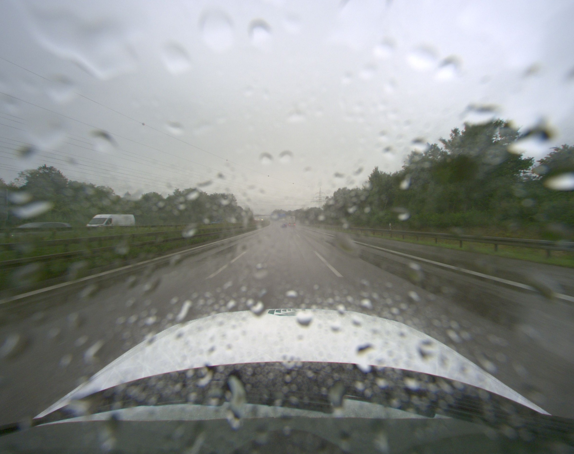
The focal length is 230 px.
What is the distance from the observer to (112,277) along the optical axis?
28.8ft

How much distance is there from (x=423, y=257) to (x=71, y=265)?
12.5 m

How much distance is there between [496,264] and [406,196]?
27.2m

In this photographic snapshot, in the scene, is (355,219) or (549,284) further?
(355,219)

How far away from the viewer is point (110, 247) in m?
8.92

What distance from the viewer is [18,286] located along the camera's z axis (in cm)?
570

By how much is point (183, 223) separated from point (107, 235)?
11.1 metres

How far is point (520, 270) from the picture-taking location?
22.5ft

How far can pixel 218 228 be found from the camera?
2416cm

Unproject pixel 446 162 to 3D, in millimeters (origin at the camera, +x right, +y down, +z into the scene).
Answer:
(14380, -5783, 20773)

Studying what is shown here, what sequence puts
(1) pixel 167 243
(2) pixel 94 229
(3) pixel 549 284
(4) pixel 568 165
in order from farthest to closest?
(4) pixel 568 165 → (1) pixel 167 243 → (2) pixel 94 229 → (3) pixel 549 284

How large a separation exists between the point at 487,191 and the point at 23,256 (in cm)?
2805

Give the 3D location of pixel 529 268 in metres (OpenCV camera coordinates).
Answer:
(7.35, 1.24, 7.11)

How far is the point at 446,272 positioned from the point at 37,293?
1045 cm

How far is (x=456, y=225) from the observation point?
63.3 ft

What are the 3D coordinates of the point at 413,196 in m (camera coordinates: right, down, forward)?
(16.92, -4.15, 30.98)

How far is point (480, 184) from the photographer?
70.6 feet

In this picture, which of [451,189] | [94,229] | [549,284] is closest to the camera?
[549,284]

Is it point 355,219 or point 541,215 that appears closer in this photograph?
point 541,215

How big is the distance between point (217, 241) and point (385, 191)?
30601 mm

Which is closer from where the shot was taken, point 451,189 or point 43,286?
point 43,286

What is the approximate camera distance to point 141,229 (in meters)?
13.3

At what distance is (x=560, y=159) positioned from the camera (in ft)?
103
